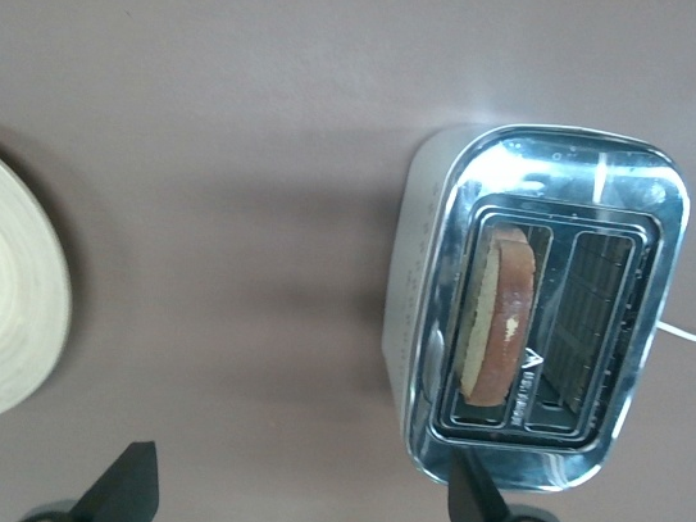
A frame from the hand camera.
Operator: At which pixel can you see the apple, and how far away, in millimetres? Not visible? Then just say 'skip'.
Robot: skip
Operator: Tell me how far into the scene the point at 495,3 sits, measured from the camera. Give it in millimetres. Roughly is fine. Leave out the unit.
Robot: 435
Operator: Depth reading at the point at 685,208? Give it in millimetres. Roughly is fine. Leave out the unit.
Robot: 301
